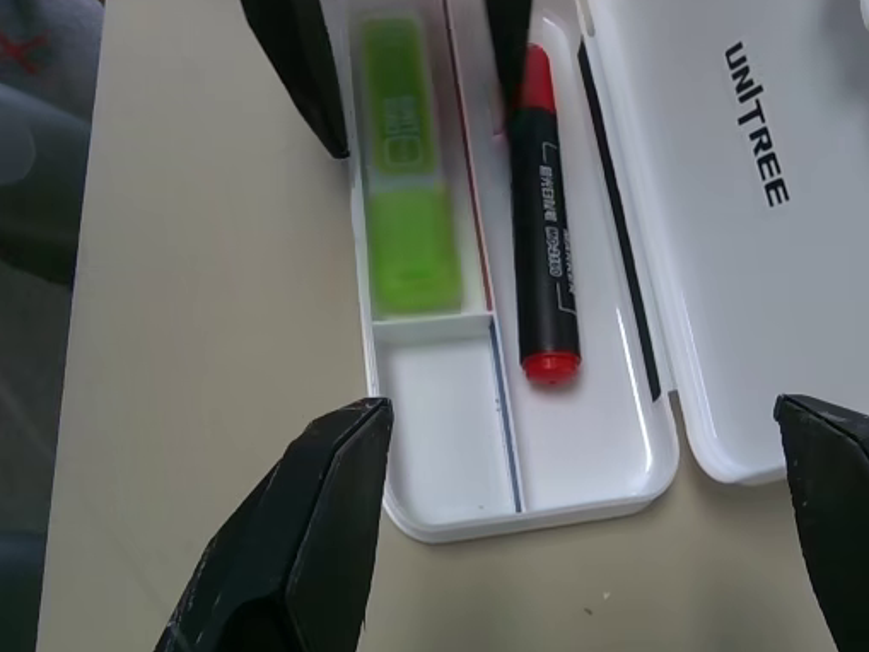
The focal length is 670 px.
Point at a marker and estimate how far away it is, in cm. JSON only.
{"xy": [548, 340], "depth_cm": 19.7}
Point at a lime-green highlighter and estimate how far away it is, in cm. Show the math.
Location: (408, 205)
Opposite edges: (364, 168), (439, 160)
Size in pixels = √((439 - 364)² + (168 - 160)²) = 75 px
Actual size ≈ 2.4 cm
Depth = focal length · actual size / size in pixels = 670 · 2.4 / 75 = 21.4 cm
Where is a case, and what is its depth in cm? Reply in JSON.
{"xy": [775, 238], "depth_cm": 18.1}
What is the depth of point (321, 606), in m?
0.088
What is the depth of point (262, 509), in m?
0.088
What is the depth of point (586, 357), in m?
0.219
